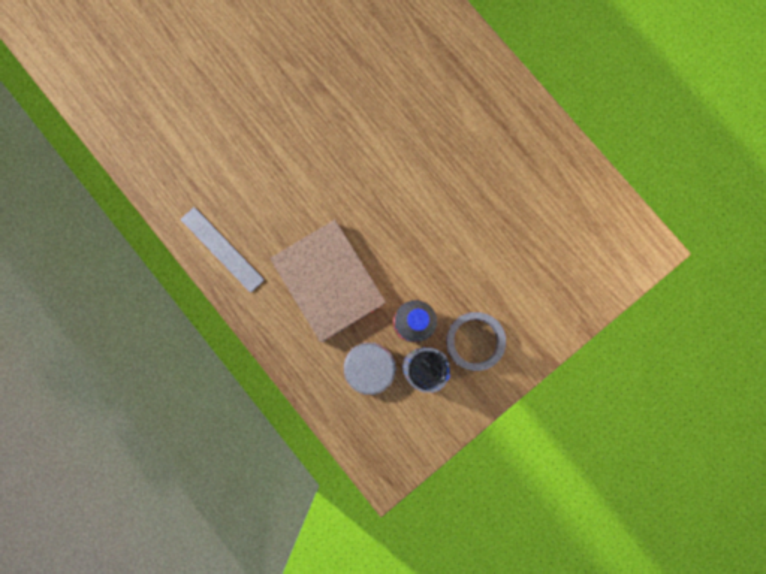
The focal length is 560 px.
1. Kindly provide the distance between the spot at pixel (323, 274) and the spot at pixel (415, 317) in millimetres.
205
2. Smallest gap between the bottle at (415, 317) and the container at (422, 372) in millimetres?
12
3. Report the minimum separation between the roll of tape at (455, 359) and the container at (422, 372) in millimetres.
17
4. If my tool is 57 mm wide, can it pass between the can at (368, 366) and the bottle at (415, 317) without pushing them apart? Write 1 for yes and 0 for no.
0
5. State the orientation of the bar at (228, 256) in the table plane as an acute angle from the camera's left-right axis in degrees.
46
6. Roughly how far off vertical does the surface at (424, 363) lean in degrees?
90
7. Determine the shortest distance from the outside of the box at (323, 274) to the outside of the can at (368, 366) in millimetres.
36
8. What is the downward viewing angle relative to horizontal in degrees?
84
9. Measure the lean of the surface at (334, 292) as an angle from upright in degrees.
90
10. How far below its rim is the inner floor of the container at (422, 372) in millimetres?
99
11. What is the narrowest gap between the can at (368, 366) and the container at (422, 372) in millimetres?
14
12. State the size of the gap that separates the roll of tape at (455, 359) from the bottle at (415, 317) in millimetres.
31
